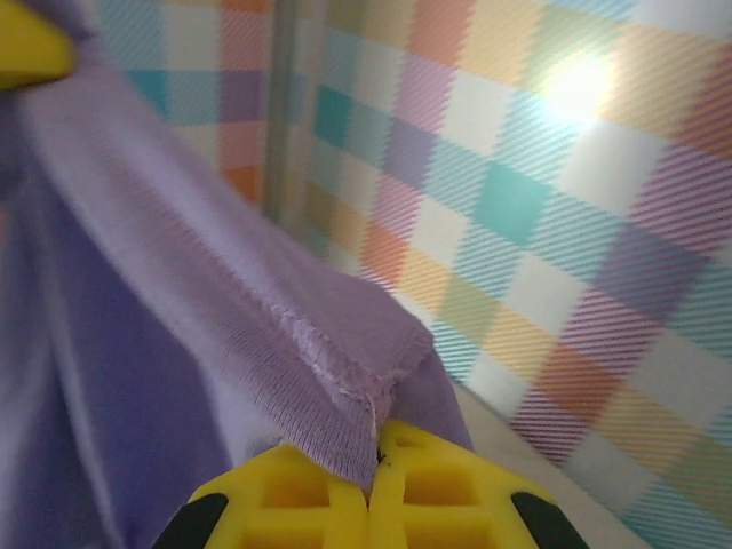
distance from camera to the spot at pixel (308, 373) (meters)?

Close to 0.082 m.

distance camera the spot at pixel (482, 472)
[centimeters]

The camera is 6.8 cm from the spot at pixel (482, 472).

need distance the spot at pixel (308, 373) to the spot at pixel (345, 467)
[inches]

The distance is about 0.7 in.

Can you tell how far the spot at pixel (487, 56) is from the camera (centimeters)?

Estimated at 53.5 cm.

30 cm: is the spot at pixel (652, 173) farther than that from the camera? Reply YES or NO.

YES

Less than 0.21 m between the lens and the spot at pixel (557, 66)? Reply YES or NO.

NO

